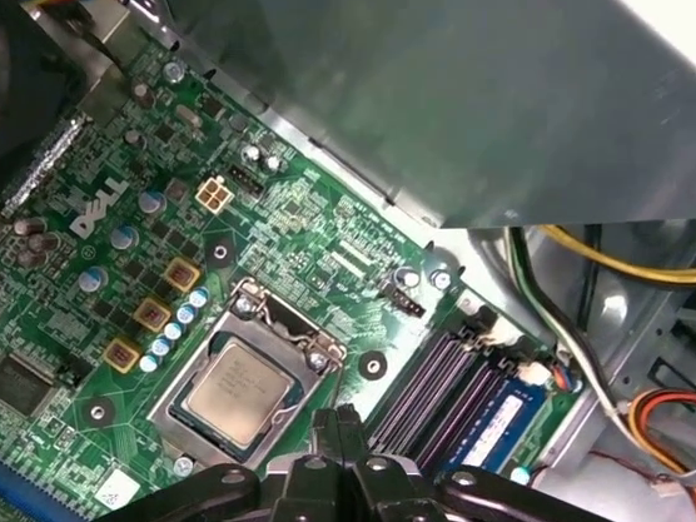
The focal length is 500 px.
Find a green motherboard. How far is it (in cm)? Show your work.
Pixel: (179, 198)
Opposite edges: (52, 496), (307, 159)
Apparent size = √((307 − 52)² + (496 − 159)²) = 423 px
Actual size ≈ 15.9 cm
Depth = focal length × actual size ÷ apparent size = 500 × 15.9 ÷ 423 = 18.8 cm
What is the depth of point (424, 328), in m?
0.200
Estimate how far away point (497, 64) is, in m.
0.081
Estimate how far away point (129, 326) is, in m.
0.187
